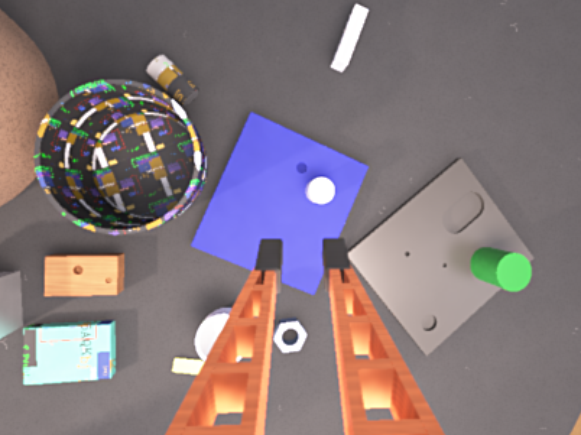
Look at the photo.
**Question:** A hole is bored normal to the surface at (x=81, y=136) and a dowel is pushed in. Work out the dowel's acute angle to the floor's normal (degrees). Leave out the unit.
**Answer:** 87

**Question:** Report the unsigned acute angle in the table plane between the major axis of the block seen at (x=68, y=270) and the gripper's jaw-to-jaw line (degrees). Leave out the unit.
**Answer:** 2

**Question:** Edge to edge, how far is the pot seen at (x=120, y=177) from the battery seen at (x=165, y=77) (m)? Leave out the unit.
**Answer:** 0.012

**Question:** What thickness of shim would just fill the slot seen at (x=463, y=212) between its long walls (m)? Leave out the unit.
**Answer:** 0.034

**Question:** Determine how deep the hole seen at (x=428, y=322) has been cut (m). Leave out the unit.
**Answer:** 0.007

